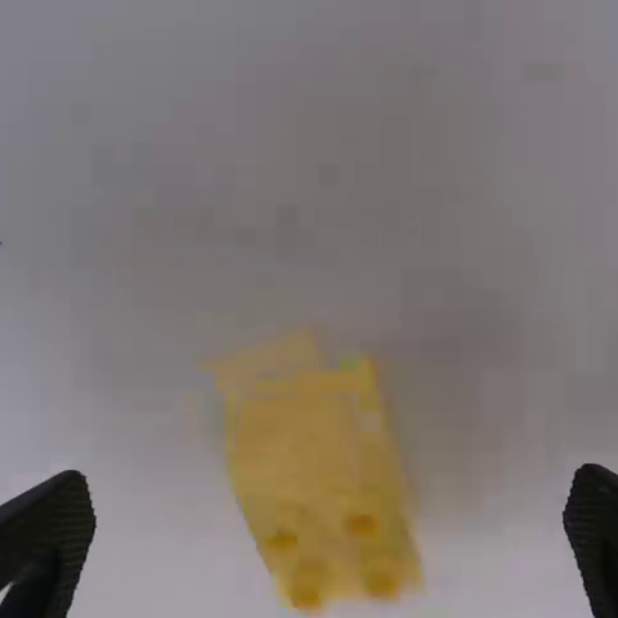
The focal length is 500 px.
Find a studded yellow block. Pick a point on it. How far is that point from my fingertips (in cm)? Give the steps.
Where the fingertips would meet: at (331, 496), depth ≈ 9.5 cm
Studded yellow block: at (310, 453), depth ≈ 10.8 cm
Ahead = object depth − fingertip depth = 10.8 − 9.5 = 1.3 cm
Right of the fingertips ≈ -0.4 cm
Down from the fingertips ≈ -0.4 cm
Straight-line distance = √(ahead² + right² + down²) = √(1.3² + (-0.4)² + (-0.4)²) = 1.4 cm
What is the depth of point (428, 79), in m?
0.079
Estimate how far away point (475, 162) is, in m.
0.084
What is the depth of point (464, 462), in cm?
10.7
